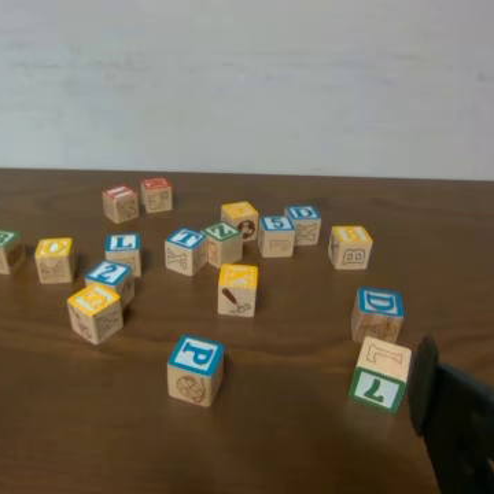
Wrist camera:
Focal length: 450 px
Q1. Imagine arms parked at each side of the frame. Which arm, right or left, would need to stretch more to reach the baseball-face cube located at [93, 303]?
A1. right

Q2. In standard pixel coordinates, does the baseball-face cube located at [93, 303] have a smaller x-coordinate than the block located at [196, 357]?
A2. yes

